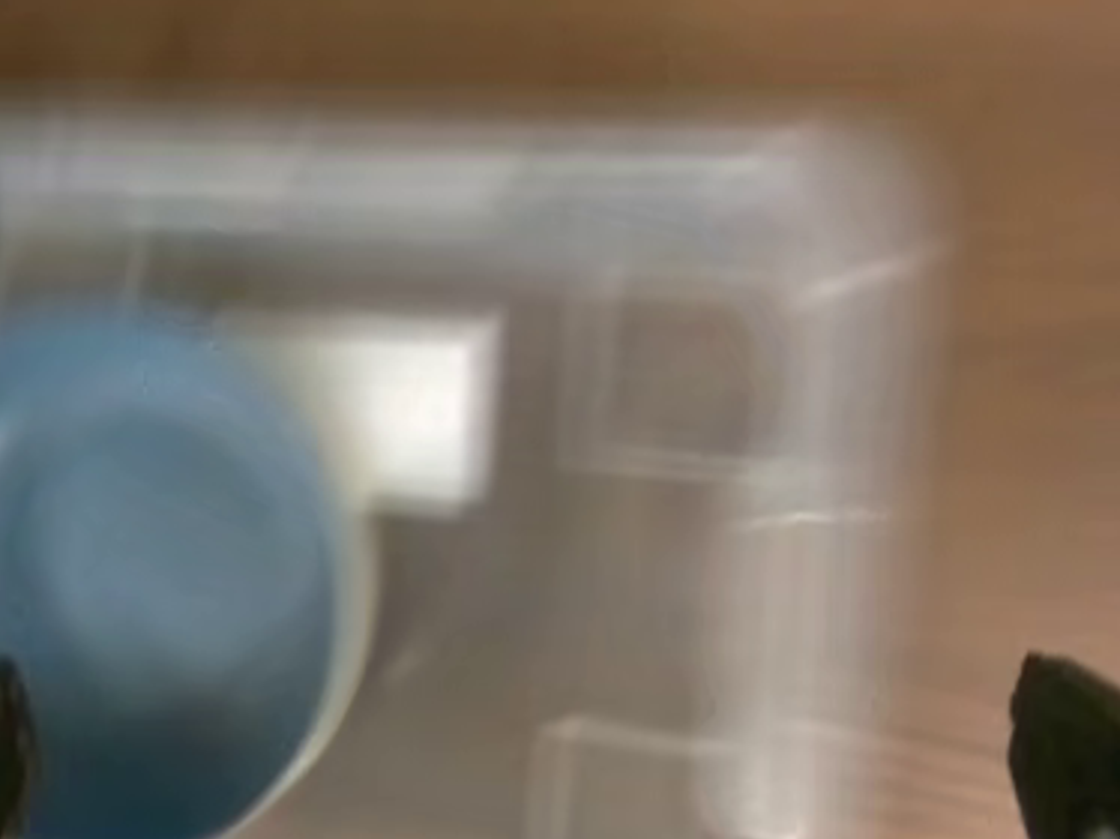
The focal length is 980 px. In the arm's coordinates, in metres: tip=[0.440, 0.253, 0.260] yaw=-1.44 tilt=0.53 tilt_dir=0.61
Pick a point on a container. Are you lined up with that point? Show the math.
Container: at (600, 744)
Where the gripper would land: (698, 481)
Offset right in the picture ≈ -0.035 m
Offset up in the picture ≈ -0.100 m
Picture right, in the arm's axes = (cos(yaw), sin(yaw)) = (cos(-1.44), sin(-1.44)) = (0.130, -0.991)
Picture up, in the arm's axes = (-sin(yaw), cos(yaw)) = (0.991, 0.130)
Move = offset right · picture right + offset up · picture up = -0.035 · (0.130, -0.991) + (-0.100) · (0.991, 0.130) = (-0.104, 0.022) m
Goal = tip + move = (0.440, 0.253) + (-0.104, 0.022) = (0.336, 0.275) m
Distance to move = √((-0.104)² + 0.022²) = 0.106 m
Lined up (within 0.02 m)? 0.106 ≥ 0.02, so no
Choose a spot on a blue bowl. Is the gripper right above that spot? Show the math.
Blue bowl: at (85, 522)
Where the gripper would land: (698, 481)
Offset right in the picture ≈ -0.244 m
Offset up in the picture ≈ -0.022 m
Picture right, in the arm's axes = (cos(yaw), sin(yaw)) = (cos(-1.44), sin(-1.44)) = (0.130, -0.991)
Picture up, in the arm's axes = (-sin(yaw), cos(yaw)) = (0.991, 0.130)
Move = offset right · picture right + offset up · picture up = -0.244 · (0.130, -0.991) + (-0.022) · (0.991, 0.130) = (-0.054, 0.239) m
Goal = tip + move = (0.440, 0.253) + (-0.054, 0.239) = (0.386, 0.492) m
Distance to move = √((-0.054)² + 0.239²) = 0.245 m
Lined up (within 0.02 m)? 0.245 ≥ 0.02, so no
